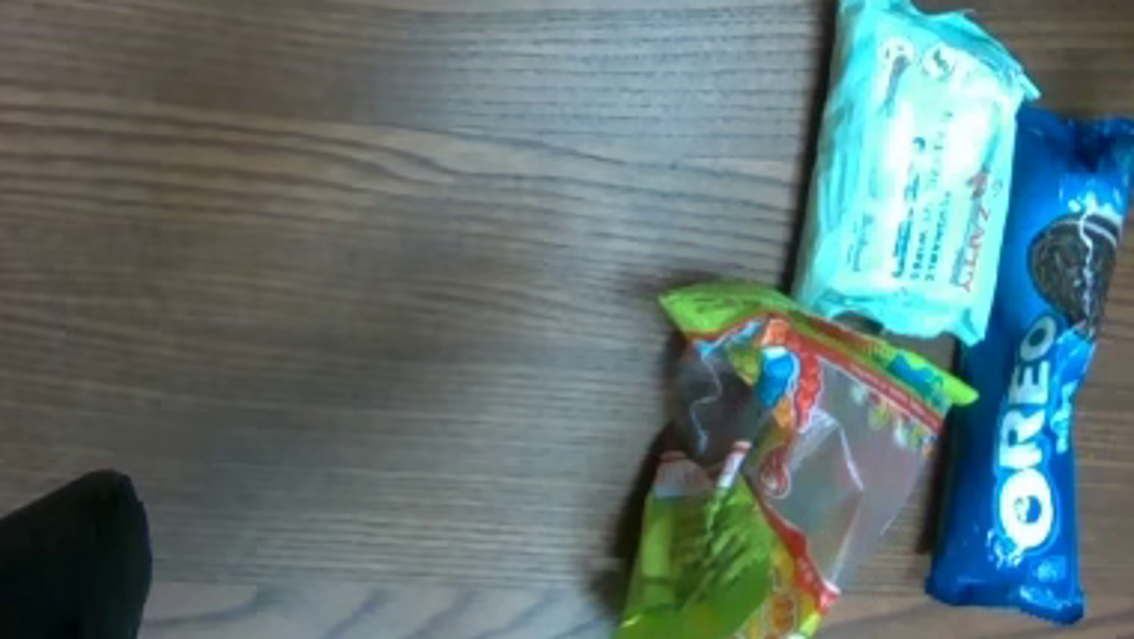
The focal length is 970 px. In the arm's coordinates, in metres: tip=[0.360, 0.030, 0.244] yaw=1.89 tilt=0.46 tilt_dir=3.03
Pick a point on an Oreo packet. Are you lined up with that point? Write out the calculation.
Oreo packet: pixel (1007, 532)
Spot straight below the gripper: (492, 255)
Offset right in the image: about 0.184 m
Offset up in the image: about -0.100 m
Image right, in the arm's axes = (cos(yaw), sin(yaw)) = (cos(1.89), sin(1.89)) = (-0.314, 0.949)
Image up, in the arm's axes = (-sin(yaw), cos(yaw)) = (-0.949, -0.314)
Move = offset right * image right + offset up * image up = 0.184 * (-0.314, 0.949) + (-0.100) * (-0.949, -0.314) = (0.037, 0.206) m
New position = tip + move = (0.360, 0.030) + (0.037, 0.206) = (0.397, 0.236) m
Length of the move = sqrt(0.037^2 + 0.206^2) = 0.209 m
Lined up (within 0.02 m)? 0.209 >= 0.02, so no
